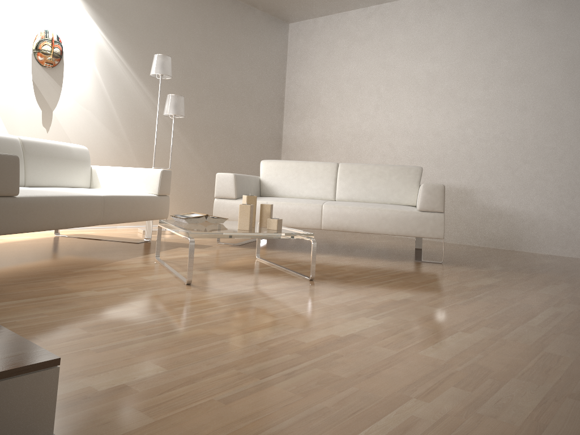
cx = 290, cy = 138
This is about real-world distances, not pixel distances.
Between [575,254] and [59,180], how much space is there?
4.43m

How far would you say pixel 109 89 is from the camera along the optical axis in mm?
4865

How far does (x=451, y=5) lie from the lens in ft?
18.2

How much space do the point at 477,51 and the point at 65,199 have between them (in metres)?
4.30

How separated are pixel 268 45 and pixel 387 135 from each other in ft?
6.78

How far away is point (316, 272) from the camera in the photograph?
2.94 m

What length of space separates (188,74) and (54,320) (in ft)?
13.7

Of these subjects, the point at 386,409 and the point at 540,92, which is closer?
the point at 386,409

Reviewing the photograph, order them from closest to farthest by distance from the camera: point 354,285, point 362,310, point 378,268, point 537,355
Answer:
point 537,355, point 362,310, point 354,285, point 378,268

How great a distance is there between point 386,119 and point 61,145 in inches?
142

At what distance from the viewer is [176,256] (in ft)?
10.7

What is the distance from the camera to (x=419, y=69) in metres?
5.70

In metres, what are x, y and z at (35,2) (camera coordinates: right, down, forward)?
(-2.22, -1.18, 4.33)

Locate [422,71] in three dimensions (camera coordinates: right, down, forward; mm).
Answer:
(1518, -760, 5669)

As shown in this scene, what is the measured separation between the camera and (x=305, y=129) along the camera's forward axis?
6.65 m

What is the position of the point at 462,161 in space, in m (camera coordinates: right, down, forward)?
(1.83, 0.24, 5.27)

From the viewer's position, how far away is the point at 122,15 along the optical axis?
16.4 ft

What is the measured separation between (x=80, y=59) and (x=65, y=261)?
240 centimetres

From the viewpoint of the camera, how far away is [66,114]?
4.53m

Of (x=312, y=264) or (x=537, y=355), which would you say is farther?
(x=312, y=264)

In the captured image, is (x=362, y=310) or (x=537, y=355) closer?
(x=537, y=355)

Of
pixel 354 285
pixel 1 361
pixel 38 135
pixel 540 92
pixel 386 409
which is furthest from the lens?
pixel 540 92

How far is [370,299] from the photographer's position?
228 centimetres
